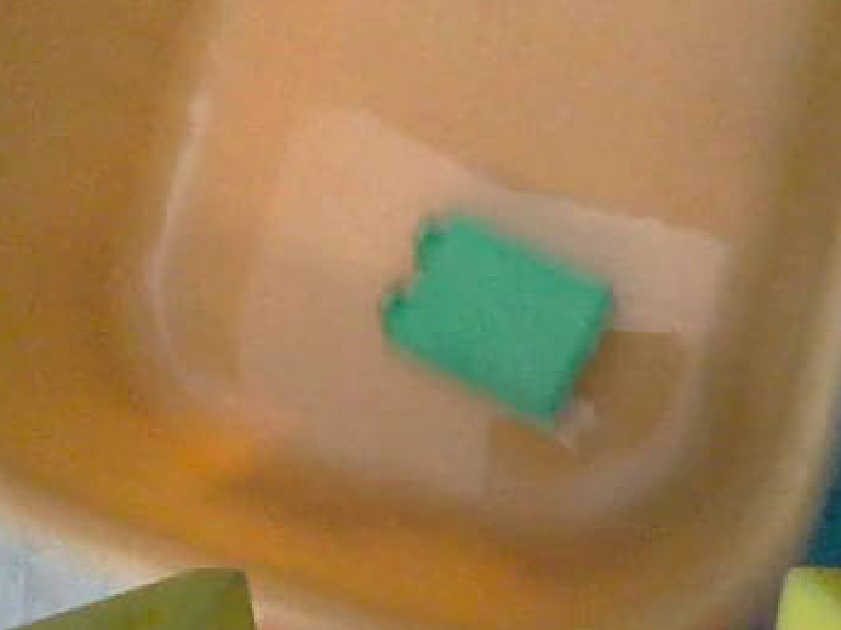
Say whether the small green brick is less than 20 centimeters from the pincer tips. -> yes
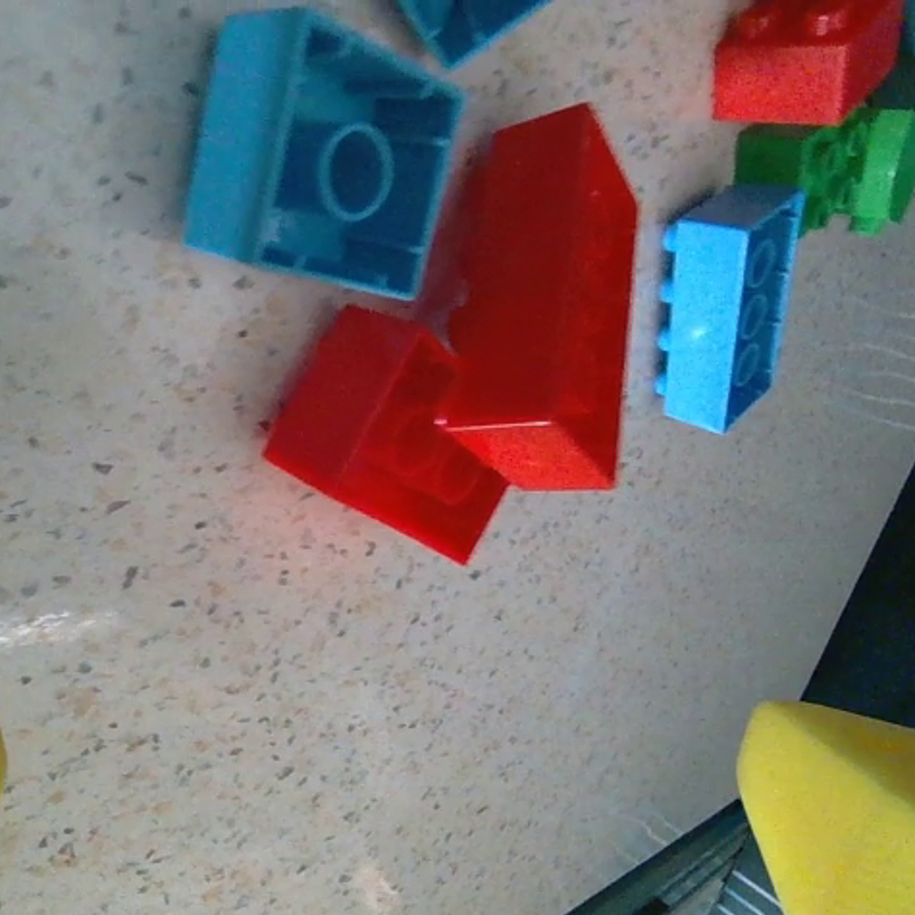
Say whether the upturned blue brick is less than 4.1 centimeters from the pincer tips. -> no
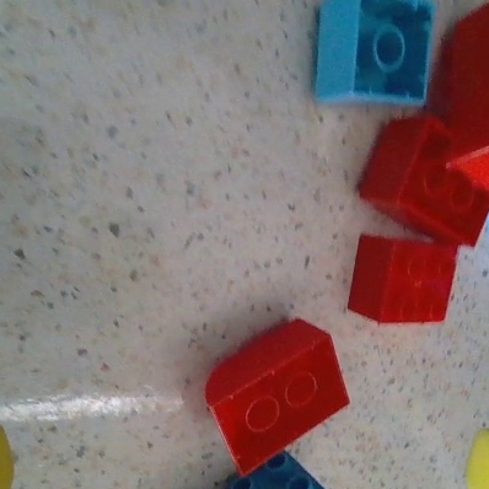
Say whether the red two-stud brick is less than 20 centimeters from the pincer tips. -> yes
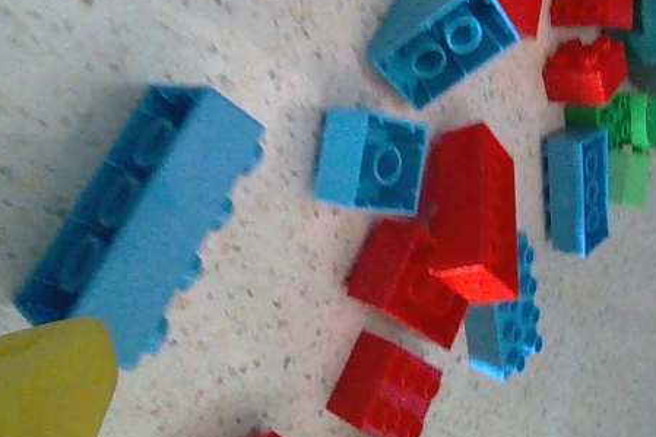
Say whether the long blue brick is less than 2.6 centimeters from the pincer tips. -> no
